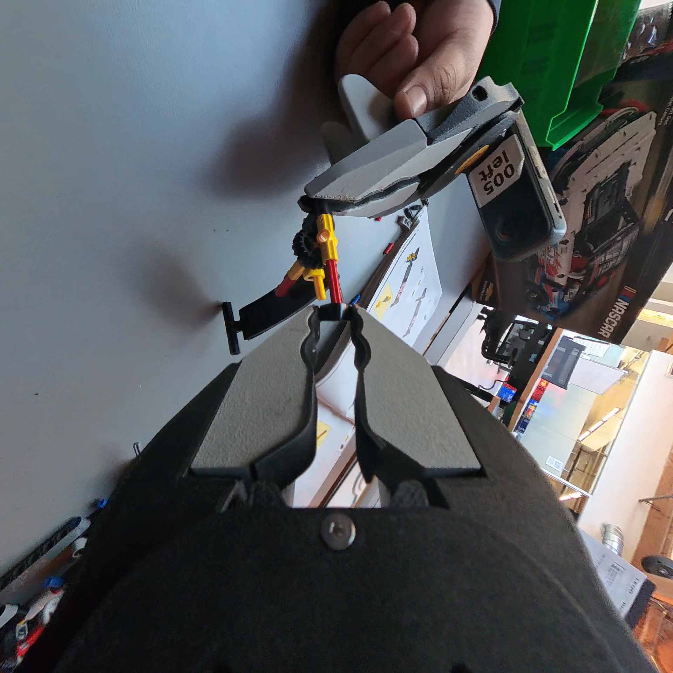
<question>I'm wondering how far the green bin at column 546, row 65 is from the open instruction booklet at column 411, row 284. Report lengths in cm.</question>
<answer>25.0</answer>
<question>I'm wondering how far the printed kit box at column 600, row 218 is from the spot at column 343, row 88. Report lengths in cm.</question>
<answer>55.5</answer>
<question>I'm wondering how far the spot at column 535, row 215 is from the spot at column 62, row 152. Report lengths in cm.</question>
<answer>26.5</answer>
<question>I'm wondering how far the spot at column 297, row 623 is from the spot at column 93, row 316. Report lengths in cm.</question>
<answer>18.3</answer>
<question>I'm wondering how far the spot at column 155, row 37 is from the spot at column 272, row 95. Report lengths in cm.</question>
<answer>6.6</answer>
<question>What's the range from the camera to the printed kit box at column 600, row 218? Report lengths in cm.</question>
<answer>47.5</answer>
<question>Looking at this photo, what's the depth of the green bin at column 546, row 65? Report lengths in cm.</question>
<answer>28.1</answer>
